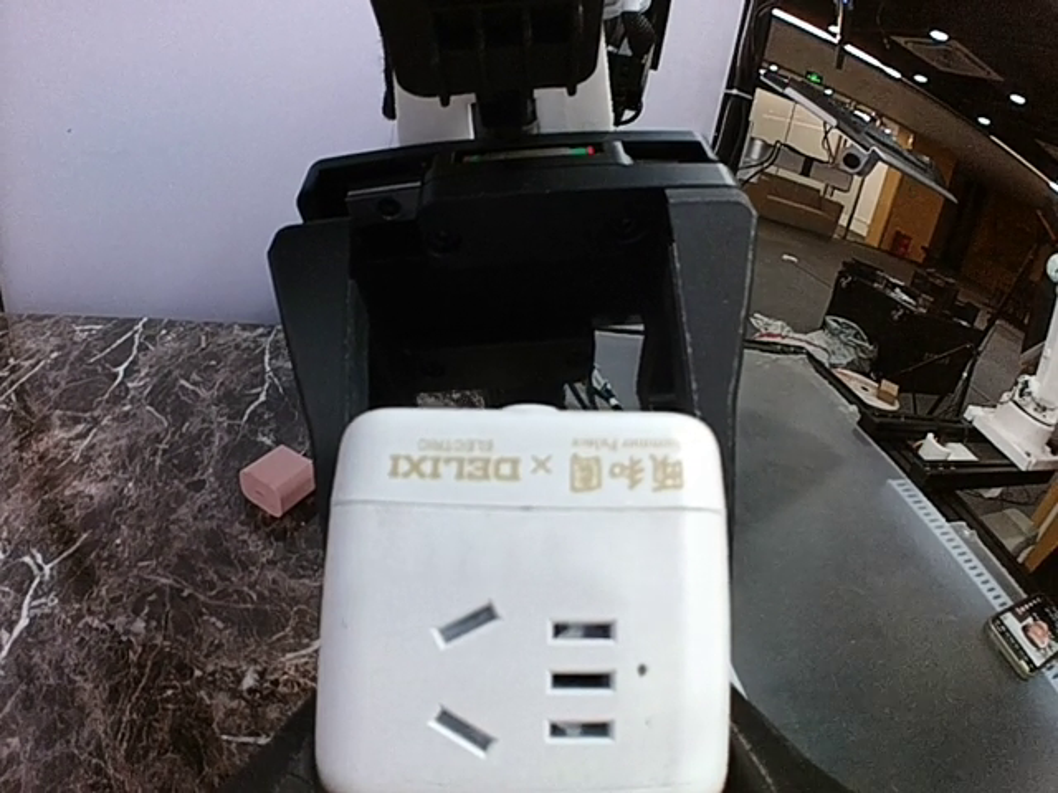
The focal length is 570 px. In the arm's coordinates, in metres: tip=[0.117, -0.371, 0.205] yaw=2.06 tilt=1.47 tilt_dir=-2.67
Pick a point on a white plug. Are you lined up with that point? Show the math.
White plug: at (526, 626)
Spot straight below the gripper: (528, 699)
Gap right in the image ≈ -0.007 m
Gap up in the image ≈ -0.010 m (as if seen from straight overhead; perspective puts the point's pixel above the landing spot)
Image right, in the arm's axes = (cos(yaw), sin(yaw)) = (cos(2.06), sin(2.06)) = (-0.470, 0.883)
Image up, in the arm's axes = (-sin(yaw), cos(yaw)) = (-0.883, -0.470)
Move = gap right × image right + gap up × image up = -0.007 × (-0.470, 0.883) + (-0.010) × (-0.883, -0.470) = (0.012, -0.001) m
New position = tip + move = (0.117, -0.371) + (0.012, -0.001) = (0.129, -0.372) m
Distance to move = √(0.012² + (-0.001)²) = 0.012 m
Lined up (within 0.02 m)? 0.012 < 0.02, so yes
